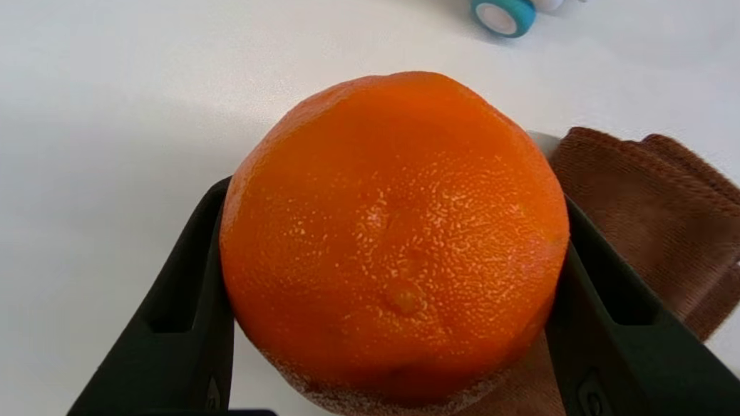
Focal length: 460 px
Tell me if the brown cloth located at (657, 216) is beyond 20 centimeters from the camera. no
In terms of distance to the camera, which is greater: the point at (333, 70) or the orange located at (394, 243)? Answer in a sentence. The farther one is the point at (333, 70).
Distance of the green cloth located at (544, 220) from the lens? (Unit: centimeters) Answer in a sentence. I can't find the green cloth in this picture.
